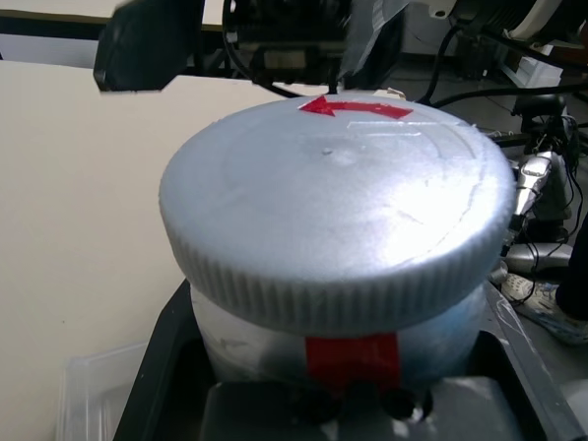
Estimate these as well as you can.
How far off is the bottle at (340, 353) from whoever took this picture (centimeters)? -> 6.3 cm
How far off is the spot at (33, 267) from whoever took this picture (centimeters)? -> 28.8 cm
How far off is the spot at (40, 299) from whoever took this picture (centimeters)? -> 26.5 cm
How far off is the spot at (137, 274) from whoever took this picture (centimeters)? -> 29.4 cm
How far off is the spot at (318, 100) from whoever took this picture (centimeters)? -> 9.5 cm
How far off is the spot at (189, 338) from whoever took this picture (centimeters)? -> 8.0 cm
